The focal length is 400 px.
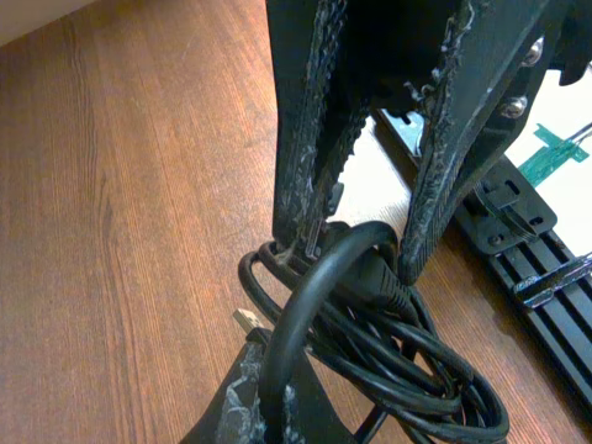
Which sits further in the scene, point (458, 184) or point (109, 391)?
point (109, 391)

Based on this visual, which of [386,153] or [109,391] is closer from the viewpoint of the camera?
[109,391]

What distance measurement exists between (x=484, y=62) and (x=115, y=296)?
0.411m

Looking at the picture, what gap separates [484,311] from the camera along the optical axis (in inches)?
13.41

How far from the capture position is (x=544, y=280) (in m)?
0.316

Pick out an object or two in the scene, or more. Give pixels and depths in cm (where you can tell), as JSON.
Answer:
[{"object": "coil", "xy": [415, 369]}, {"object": "black metal rail", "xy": [575, 308], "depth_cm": 31.0}]

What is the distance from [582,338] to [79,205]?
514 millimetres

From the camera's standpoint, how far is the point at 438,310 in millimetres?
347

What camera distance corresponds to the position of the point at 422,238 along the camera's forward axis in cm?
9.3

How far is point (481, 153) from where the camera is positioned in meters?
0.119

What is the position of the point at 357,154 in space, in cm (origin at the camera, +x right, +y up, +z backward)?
(6.4, 7.1, -42.9)

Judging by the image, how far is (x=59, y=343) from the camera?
1.305 ft

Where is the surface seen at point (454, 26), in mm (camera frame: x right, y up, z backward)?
(35, 43, -89)

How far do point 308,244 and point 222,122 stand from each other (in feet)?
1.259

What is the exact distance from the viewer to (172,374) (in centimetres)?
36.4

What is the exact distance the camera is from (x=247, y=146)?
0.461m

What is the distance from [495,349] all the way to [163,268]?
1.036ft

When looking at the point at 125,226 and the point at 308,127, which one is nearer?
the point at 308,127
